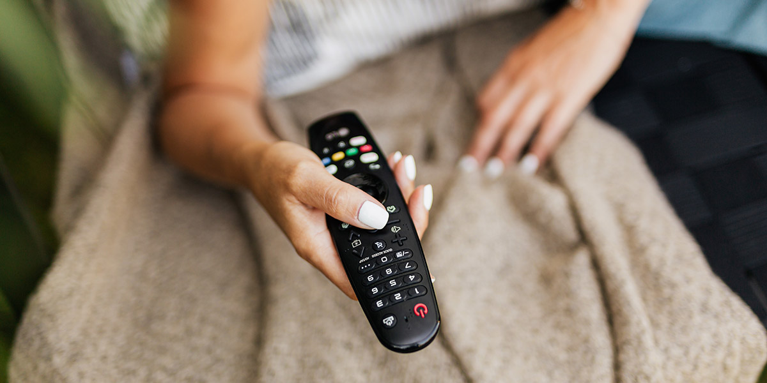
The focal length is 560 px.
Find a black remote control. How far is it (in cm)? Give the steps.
Position in the image: (378, 249)
Edges: (337, 114), (415, 348)
Span in the image = sqrt((415 - 337)^2 + (348 - 114)^2) = 247 px
Real span: about 16.2 cm
Distance from the camera = focal length * real span / span in the image = 560 * 16.2 / 247 = 36.7 cm
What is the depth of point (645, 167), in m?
0.495
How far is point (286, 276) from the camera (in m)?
0.451
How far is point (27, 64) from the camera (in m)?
0.478
